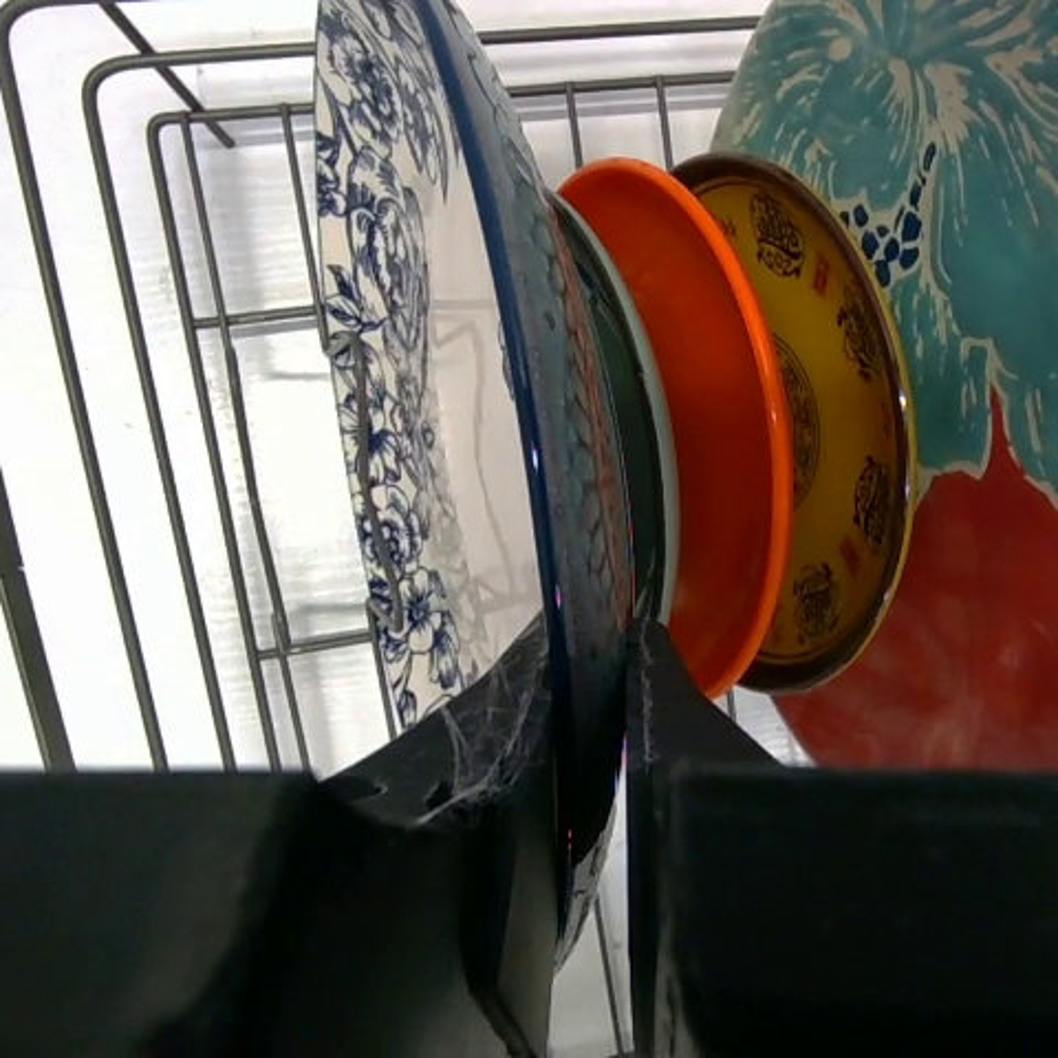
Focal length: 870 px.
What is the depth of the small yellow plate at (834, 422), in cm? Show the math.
Actual size ≈ 12.2 cm
Edges: (775, 166), (843, 668)
Size in the image = √((843 − 775)² + (668 − 166)²) = 507 px
Distance from the camera = focal length × actual size ÷ size in the image = 870 × 12.2 ÷ 507 = 20.9 cm
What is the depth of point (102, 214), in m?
0.281
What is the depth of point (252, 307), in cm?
29.1
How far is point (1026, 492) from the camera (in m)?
0.184
